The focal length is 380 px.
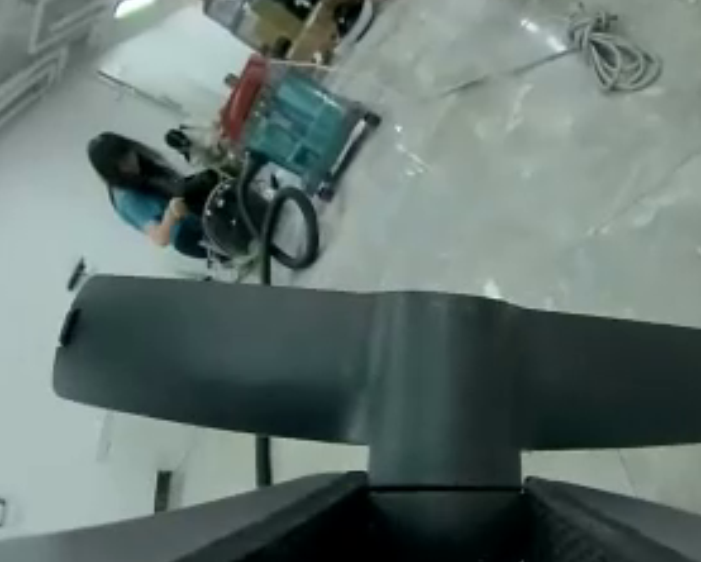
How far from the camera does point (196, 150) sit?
374.9cm

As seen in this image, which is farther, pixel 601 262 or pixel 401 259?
pixel 401 259

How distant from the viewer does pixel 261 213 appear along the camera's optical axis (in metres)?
1.33

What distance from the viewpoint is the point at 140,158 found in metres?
1.67

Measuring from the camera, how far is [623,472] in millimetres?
259

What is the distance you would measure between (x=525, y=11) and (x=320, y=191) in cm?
78.9

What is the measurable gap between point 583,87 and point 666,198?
259mm

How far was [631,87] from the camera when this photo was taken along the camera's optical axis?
37.8 cm

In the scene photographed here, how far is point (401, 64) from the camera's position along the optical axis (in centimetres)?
123.3

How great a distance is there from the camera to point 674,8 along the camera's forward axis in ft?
1.13

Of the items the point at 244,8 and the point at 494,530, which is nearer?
the point at 494,530

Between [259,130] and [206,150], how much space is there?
9.907ft

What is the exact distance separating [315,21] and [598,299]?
135.39 inches

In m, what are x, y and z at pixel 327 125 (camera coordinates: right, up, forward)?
(-0.082, 0.475, 1.146)

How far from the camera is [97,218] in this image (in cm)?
315.6

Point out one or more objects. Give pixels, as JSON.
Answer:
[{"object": "T-shaped dark grey nozzle", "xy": [401, 360]}, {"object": "coiled cable", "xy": [611, 49]}]

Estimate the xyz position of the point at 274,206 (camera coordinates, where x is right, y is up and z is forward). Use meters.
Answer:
(-0.244, 0.235, 1.227)

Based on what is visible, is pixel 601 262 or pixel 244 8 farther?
pixel 244 8
